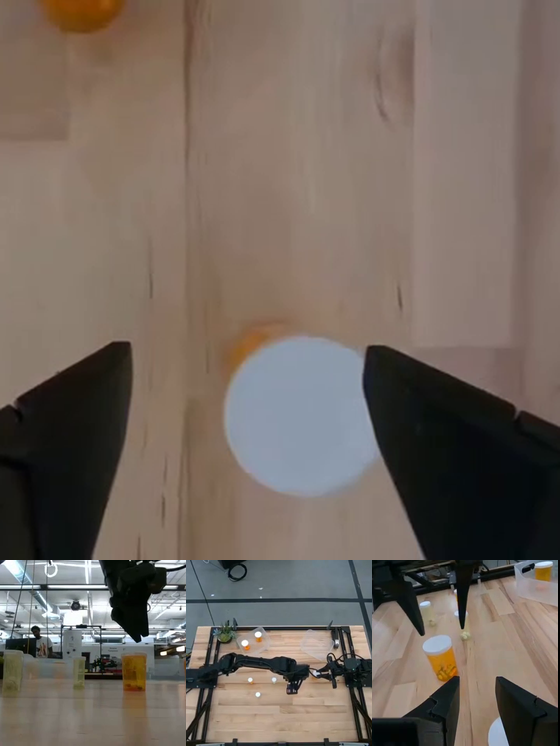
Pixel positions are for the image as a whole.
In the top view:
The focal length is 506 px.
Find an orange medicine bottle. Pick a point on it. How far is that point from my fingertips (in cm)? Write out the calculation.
Where the fingertips would meet: at (259, 373), depth ≈ 11.0 cm
Orange medicine bottle: at (299, 413), depth ≈ 13.6 cm
Forward = object depth - fingertip depth = 13.6 - 11.0 = 2.6 cm
Right of the fingertips ≈ 1.3 cm
Down from the fingertips ≈ 1.5 cm
Distance = √(forward² + right² + down²) = √(2.6² + 1.3² + 1.5²) = 3.3 cm
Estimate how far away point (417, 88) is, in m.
0.20
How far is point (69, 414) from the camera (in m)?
0.07
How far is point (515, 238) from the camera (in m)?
0.20
